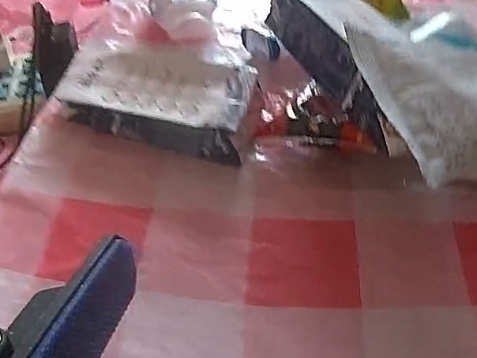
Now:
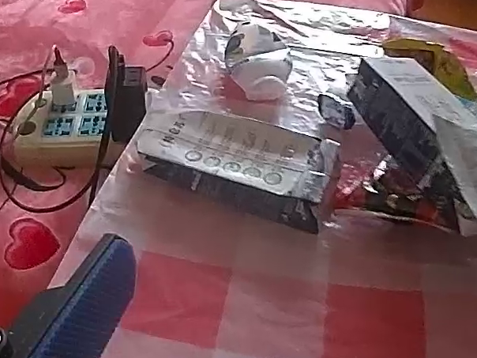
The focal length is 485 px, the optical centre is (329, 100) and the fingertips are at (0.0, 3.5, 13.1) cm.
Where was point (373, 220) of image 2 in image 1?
[297, 148]
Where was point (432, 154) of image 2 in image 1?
[351, 70]
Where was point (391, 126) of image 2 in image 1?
[309, 47]
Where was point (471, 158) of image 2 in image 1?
[388, 67]
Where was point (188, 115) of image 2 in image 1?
[106, 58]
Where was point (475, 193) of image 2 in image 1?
[393, 103]
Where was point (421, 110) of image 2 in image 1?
[335, 23]
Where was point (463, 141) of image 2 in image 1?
[379, 50]
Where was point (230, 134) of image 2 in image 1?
[148, 72]
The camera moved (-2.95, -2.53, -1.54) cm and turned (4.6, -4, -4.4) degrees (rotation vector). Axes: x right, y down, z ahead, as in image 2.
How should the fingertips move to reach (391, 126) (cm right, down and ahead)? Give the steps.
Same point in image 1: (309, 47)
Lens distortion: small
Corrected for the turn = (309, 47) rotated by (-4.6, 4, 4.4) degrees = (345, 86)
Disparity in x = 345 − 391 = -46 px
Pixels from centre = 345 − 329 = 16 px
Depth = (focal length × move right − pixels from centre × move ahead) / disparity = (485 × (-2.95) − 16 × (-1.54)) / (-46) = (-1430.75 − (-24.64)) / (-46) = -1406.11 / (-46) = 30.6 cm
Right of the camera = (x − centre x) × depth / focal length = (391 − 329) × 30.6 / 485 = 3.9 cm
Down from the camera = (y − centre y) × depth / focal length = (126 − 100) × 30.6 / 485 = 1.6 cm
Offset = (right, down, depth) − fingertips = (3.9, 1.6, 30.6) − (0.0, 3.5, 13.1) = (3.9, -1.9, 17.5) cm
Between the fingers? no
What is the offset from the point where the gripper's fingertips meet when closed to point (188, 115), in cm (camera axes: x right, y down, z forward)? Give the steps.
Same point in image 1: (106, 58)
Lens distortion: too large to triangulate
Depth ≈ 34.0 cm
Right of the camera ≈ -10.2 cm
Down from the camera ≈ 1.1 cm
Offset = (right, down, depth) − fingertips = (-10.2, 1.1, 34.0) − (0.0, 3.5, 13.1) = (-10.2, -2.4, 20.9) cm
Between the fingers? no
